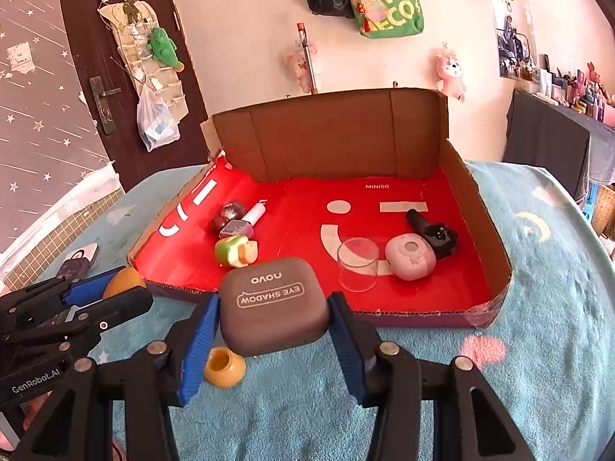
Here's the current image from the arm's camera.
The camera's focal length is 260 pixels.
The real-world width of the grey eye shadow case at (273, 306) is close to 4.5 centimetres.
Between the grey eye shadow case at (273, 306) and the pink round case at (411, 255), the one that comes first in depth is the grey eye shadow case.
